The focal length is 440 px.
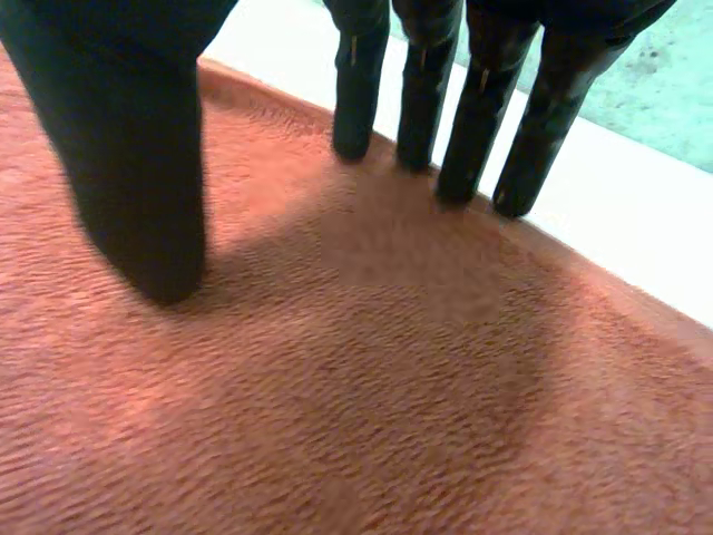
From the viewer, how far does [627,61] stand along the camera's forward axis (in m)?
0.439

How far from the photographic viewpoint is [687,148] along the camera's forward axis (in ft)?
1.413

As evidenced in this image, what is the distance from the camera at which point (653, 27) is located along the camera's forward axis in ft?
1.374

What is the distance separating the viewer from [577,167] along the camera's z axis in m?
0.332

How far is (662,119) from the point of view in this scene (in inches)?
17.16

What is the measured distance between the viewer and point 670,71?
42.0 cm

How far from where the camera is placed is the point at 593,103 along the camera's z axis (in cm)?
47.1

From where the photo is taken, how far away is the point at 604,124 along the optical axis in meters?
0.470

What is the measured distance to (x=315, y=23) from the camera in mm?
533
